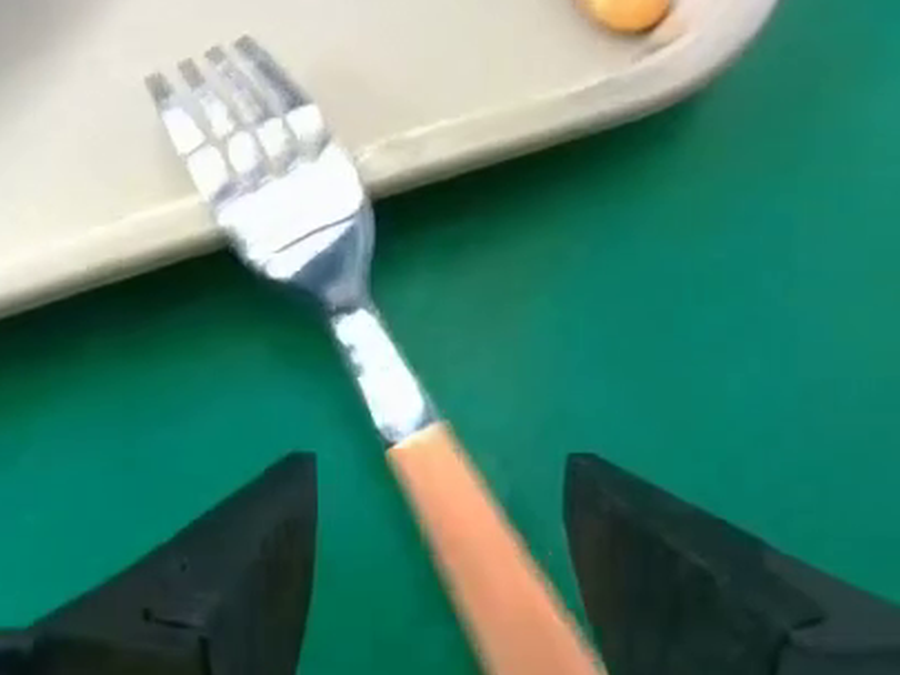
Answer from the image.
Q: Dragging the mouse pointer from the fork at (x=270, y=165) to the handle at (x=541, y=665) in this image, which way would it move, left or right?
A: right
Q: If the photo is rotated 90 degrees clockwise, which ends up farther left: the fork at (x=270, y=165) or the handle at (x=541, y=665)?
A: the handle
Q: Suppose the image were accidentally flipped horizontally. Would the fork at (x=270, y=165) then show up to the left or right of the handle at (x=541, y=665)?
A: right
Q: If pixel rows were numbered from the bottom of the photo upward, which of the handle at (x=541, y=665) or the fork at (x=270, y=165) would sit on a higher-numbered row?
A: the fork
